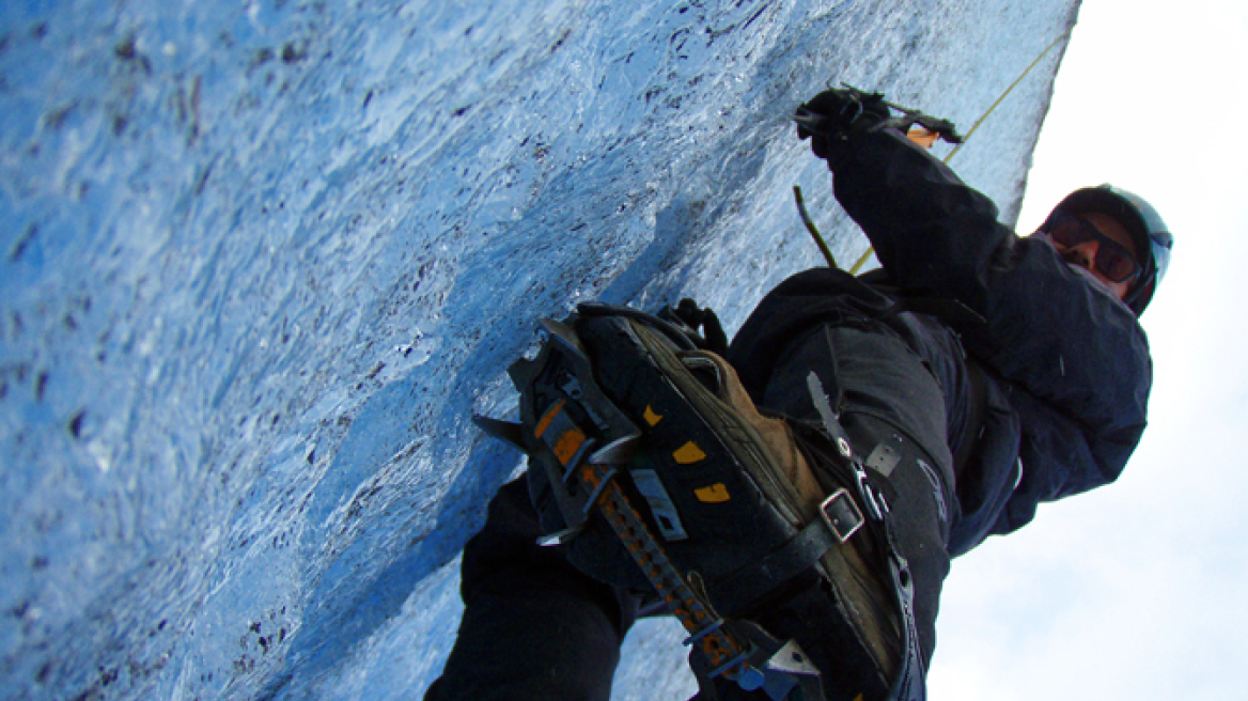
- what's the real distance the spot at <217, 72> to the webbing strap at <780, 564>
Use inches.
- 19.9 inches.
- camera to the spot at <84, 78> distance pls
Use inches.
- 18.0 inches.
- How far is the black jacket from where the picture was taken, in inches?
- 37.2 inches.
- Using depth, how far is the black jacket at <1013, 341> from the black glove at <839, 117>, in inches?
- 13.8 inches.
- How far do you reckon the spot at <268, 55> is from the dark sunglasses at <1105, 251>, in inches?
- 46.4 inches.
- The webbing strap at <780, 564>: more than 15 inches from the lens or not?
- Yes.
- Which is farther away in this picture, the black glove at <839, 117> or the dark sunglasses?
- The dark sunglasses.
